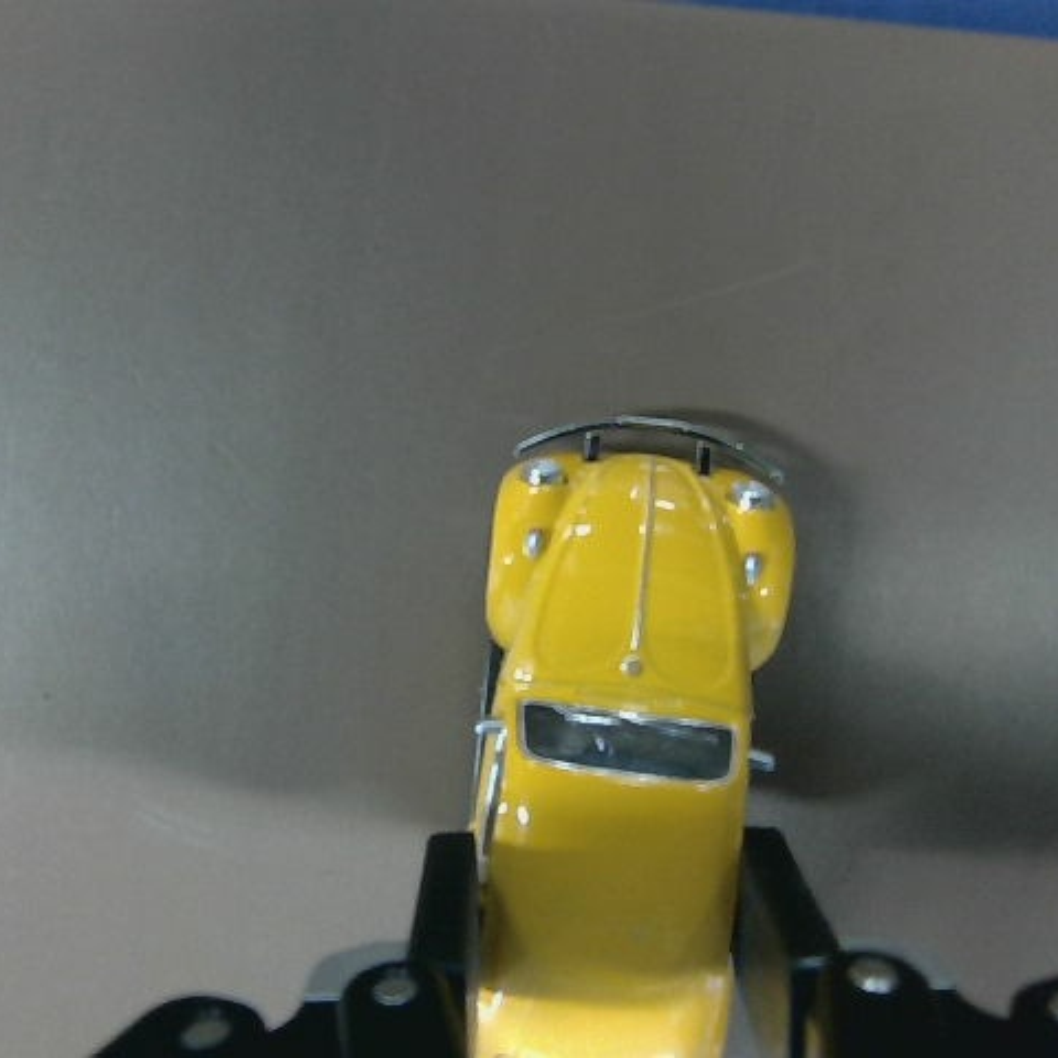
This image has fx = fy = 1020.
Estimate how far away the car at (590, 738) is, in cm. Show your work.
True span ≈ 4.0 cm
Edge pixels: (477, 729), (747, 752)
Span in pixels = √((747 - 477)² + (752 - 729)²) = 271 px
Distance from the camera = focal length · true span / span in pixels = 1020 · 4.0 / 271 = 15.1 cm
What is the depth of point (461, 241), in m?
0.177
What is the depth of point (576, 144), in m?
0.175
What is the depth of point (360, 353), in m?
0.180
